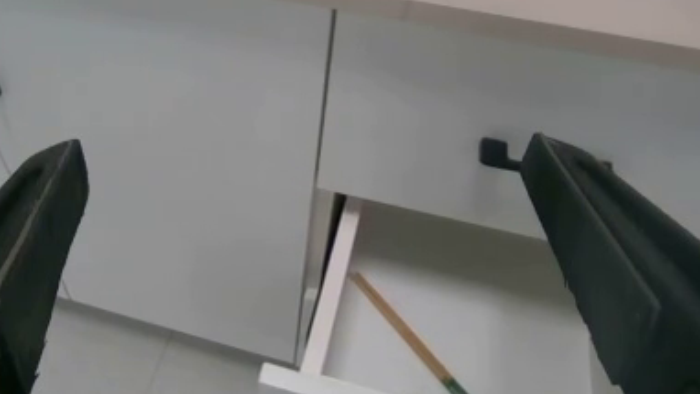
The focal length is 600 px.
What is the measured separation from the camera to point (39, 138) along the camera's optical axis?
58.7cm

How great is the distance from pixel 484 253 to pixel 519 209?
0.220 meters

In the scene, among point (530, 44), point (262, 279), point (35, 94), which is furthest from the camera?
point (262, 279)

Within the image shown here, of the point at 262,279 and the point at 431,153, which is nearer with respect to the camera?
the point at 431,153

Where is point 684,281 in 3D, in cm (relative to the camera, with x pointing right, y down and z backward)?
(4.9, 1.2, -9.6)

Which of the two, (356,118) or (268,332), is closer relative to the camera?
(356,118)

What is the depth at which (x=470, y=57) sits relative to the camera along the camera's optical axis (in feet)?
1.413

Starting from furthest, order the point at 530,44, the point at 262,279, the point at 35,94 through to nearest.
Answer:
the point at 262,279
the point at 35,94
the point at 530,44

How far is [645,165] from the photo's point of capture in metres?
0.478

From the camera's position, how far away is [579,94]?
43.8 centimetres

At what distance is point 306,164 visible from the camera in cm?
54.6

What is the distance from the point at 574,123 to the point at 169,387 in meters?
0.685

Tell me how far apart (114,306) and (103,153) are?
36.1 centimetres

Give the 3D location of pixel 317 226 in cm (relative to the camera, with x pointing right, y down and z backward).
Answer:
(-3.6, 3.1, -62.5)

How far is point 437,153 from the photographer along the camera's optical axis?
1.663ft

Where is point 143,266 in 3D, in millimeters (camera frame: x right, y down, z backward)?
(-268, 91, -745)

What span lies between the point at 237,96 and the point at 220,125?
1.63 inches

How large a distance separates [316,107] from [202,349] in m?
0.563

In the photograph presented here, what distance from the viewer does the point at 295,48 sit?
448 mm

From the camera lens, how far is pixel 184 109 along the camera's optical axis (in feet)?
1.698

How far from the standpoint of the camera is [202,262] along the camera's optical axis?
2.333 ft

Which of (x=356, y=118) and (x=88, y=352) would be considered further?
(x=88, y=352)

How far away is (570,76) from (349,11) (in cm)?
15.6
